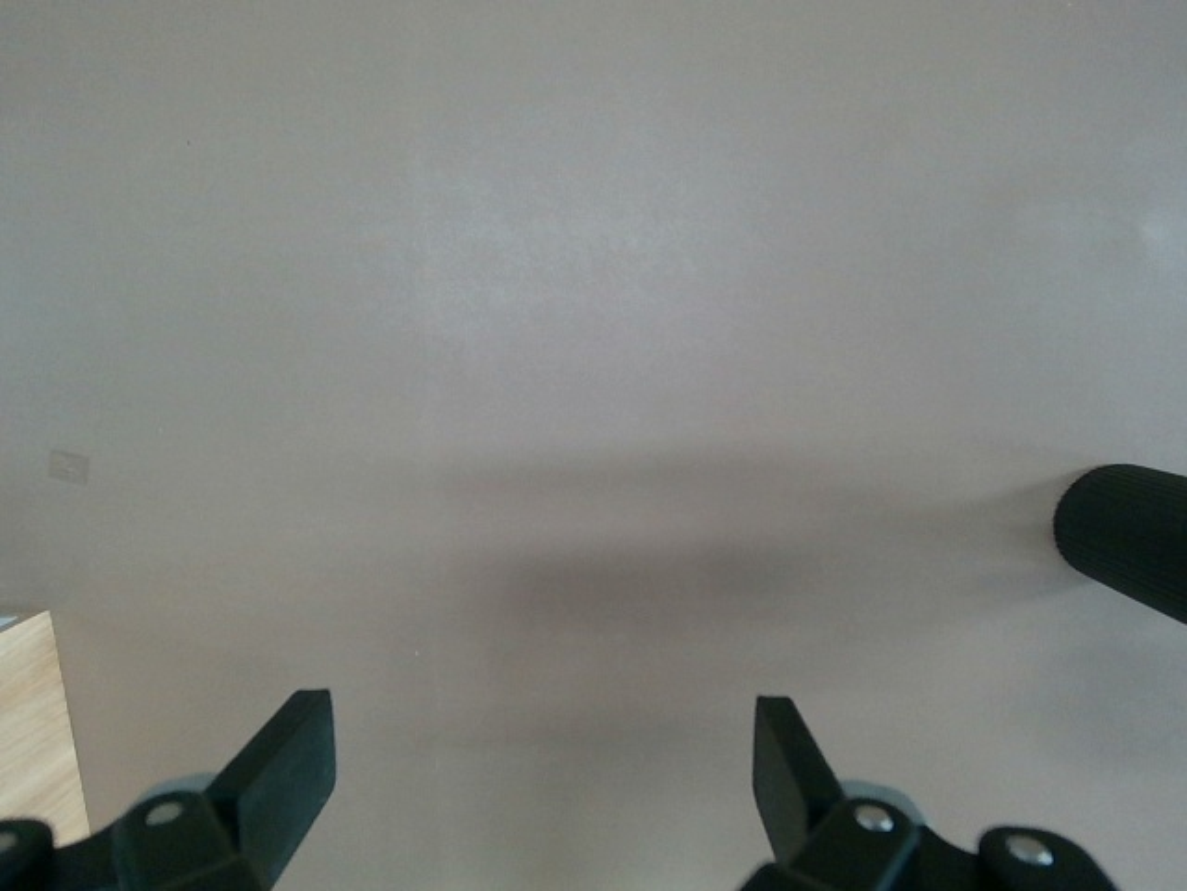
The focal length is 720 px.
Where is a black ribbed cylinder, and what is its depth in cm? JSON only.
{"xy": [1123, 515], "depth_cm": 50.8}
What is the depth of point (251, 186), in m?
0.52
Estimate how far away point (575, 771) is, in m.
0.59
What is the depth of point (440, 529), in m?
0.56
